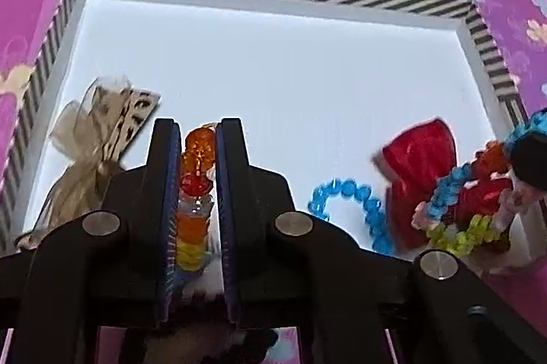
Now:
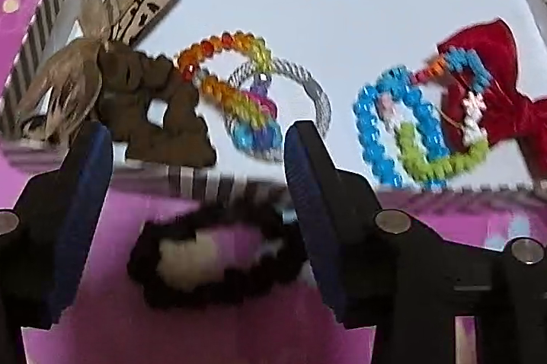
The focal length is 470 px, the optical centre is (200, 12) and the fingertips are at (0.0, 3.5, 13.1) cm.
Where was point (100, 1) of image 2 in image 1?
[86, 118]
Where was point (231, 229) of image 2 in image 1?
[205, 325]
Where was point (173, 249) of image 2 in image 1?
[156, 343]
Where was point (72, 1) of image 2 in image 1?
[44, 112]
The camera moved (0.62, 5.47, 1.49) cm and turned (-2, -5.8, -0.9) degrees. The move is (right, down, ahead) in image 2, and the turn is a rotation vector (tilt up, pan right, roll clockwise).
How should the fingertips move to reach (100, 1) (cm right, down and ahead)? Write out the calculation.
Match in image 1: (86, 118)
Lens distortion: small
Without the rotation = (86, 118) rotated by (2, 5.8, 0.9) degrees = (134, 98)
Parallax in y = 98 - 1 = 97 px
Pixels from centre = 98 - 12 = 86 px
Depth = (focal length * move down - pixels from centre * move ahead) / parallax = (470 * 5.47 - 86 * 1.49) / 97 = (2570.9 - 128.14) / 97 = 2442.76 / 97 = 25.2 cm
Right of the camera = (x - centre x) * depth / focal length = (100 - 200) * 25.2 / 470 = -5.4 cm
Down from the camera = (y - centre y) * depth / focal length = (1 - 12) * 25.2 / 470 = -0.6 cm
Offset = (right, down, depth) - fingertips = (-5.4, -0.6, 25.2) - (0.0, 3.5, 13.1) = (-5.4, -4.1, 12.1) cm
Would closing now pinch that exact spot? no
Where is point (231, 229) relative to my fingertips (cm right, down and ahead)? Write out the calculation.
Match in image 1: (205, 325)
Lens distortion: too large to triangulate
Depth ~ 18.8 cm
Right of the camera ~ 1.4 cm
Down from the camera ~ 9.4 cm
Offset = (right, down, depth) - fingertips = (1.4, 9.4, 18.8) - (0.0, 3.5, 13.1) = (1.4, 5.9, 5.7) cm
Would closing now pinch that exact spot? no
